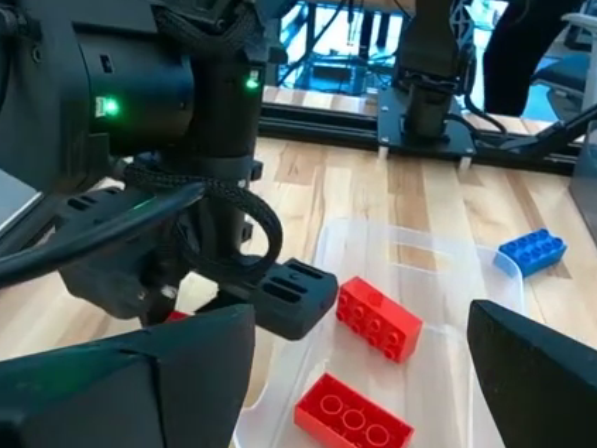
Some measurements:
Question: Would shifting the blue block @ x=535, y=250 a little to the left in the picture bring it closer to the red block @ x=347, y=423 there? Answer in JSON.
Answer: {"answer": "yes"}

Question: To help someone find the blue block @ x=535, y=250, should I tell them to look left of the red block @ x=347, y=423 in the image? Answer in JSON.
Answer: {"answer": "no"}

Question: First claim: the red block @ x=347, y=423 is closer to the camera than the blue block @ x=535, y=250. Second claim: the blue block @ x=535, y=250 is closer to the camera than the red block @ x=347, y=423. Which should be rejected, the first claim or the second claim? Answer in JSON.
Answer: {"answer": "the second claim"}

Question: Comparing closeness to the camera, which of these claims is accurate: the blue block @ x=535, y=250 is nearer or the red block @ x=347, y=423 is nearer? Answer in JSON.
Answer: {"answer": "the red block is nearer"}

